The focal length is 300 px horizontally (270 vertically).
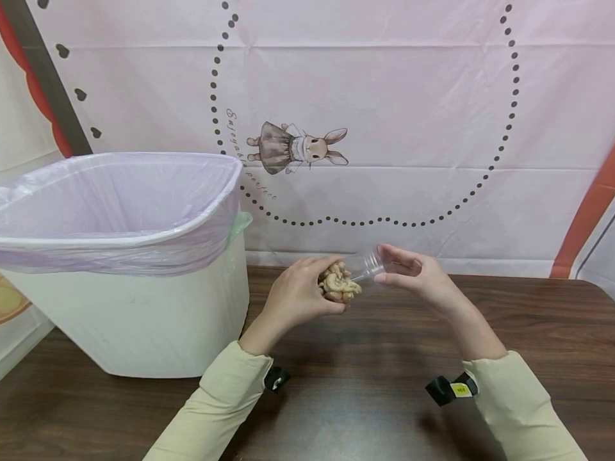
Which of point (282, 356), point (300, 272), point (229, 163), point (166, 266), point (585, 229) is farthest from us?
point (585, 229)

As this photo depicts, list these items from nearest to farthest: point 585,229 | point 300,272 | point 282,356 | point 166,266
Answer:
point 166,266
point 300,272
point 282,356
point 585,229

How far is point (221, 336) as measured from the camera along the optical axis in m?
0.412

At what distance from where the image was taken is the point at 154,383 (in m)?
0.443

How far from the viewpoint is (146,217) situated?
43.9cm

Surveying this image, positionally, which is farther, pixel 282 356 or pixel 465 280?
pixel 465 280

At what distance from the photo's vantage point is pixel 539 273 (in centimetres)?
58.7

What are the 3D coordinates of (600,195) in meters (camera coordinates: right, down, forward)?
(0.517, -0.068, 0.504)

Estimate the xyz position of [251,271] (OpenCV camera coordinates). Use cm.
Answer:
(-11.4, 9.4, 63.3)

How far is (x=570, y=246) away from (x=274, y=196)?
1.906 feet

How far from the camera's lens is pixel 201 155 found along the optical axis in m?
0.438

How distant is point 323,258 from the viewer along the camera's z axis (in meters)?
0.412

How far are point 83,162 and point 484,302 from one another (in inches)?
27.37

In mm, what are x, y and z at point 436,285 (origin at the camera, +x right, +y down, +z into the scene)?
(146, 69, 335)

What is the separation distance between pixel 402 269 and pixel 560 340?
1.020ft

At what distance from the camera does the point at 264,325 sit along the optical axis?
13.67 inches

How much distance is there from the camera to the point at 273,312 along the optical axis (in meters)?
0.355

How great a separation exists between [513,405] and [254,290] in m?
0.435

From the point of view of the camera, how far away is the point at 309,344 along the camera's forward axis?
1.581 ft

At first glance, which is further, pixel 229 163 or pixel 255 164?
pixel 255 164

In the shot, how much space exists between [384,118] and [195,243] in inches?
14.67

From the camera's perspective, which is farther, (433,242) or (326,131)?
(433,242)

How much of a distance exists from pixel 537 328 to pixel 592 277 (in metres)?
0.204
